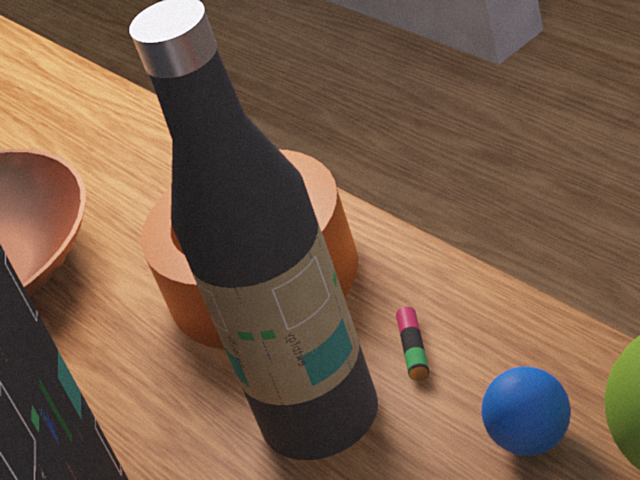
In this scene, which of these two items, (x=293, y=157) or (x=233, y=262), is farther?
(x=293, y=157)

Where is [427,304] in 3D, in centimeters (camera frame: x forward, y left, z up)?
(71.3, -5.6, -3.4)

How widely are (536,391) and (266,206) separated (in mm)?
145

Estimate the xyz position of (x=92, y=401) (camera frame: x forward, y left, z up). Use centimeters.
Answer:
(72.4, 12.0, -8.5)

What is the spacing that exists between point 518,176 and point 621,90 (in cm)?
23.5

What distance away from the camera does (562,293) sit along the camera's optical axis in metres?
1.800

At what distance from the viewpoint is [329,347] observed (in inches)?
24.30

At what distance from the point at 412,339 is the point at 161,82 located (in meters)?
0.213

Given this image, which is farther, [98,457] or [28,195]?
[28,195]

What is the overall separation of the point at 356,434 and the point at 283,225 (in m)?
0.132

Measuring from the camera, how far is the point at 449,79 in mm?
2233

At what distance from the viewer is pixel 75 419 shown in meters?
0.605

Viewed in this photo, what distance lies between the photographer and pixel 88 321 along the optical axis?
2.541ft

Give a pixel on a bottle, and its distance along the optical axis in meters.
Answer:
(255, 247), 0.569 meters

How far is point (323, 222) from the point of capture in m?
0.709

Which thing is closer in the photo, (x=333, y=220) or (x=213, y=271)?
(x=213, y=271)

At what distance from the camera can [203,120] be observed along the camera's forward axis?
0.544 m

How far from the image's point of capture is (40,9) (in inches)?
109.96
